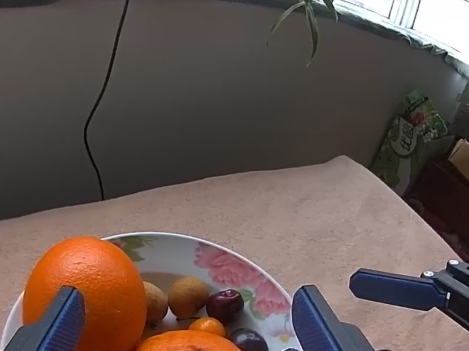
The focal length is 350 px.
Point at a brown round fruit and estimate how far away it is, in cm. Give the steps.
Pixel: (187, 296)
Opposite edges: (173, 313), (200, 279)
Size in the image = sqrt((200 - 173)^2 + (313 - 279)^2) = 43 px
True size ≈ 2.7 cm
Depth = focal length * true size / size in the image = 350 * 2.7 / 43 = 22.0 cm
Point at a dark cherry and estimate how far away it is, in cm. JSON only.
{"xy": [225, 303], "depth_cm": 20.3}
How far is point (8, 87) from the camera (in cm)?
32.2
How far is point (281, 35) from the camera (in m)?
0.443
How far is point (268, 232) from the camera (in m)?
0.306
